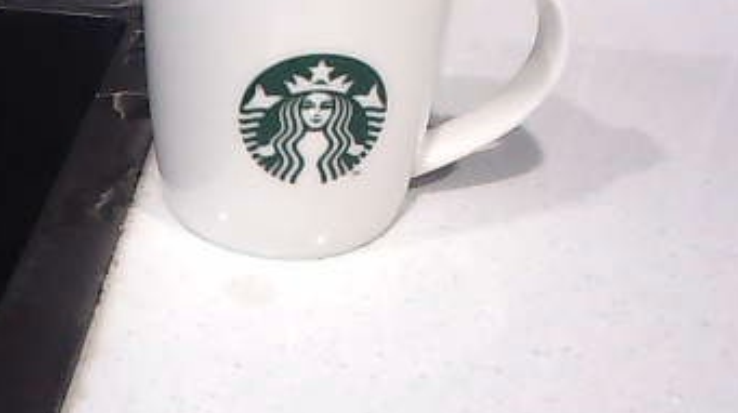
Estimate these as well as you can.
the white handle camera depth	30.3 centimetres
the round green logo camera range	25.4 centimetres
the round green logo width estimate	3.8 centimetres
